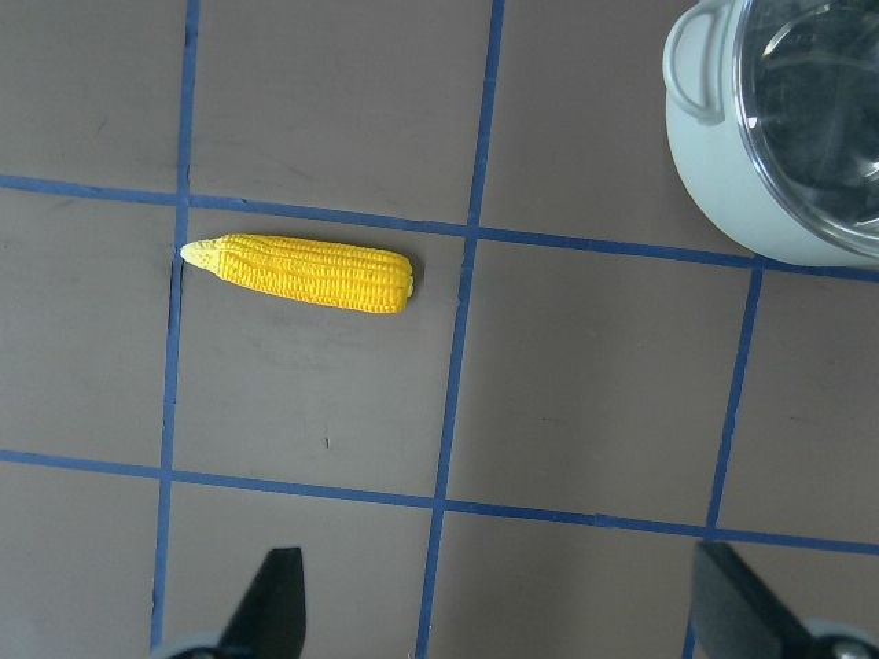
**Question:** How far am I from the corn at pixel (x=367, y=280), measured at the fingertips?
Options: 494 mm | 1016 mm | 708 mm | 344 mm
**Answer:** 344 mm

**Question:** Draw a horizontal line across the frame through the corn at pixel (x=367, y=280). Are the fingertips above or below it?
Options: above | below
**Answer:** below

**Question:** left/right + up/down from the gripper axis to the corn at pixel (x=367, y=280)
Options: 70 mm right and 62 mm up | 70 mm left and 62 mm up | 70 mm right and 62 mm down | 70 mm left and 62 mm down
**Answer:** 70 mm left and 62 mm up

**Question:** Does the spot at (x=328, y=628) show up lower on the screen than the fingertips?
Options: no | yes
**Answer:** yes

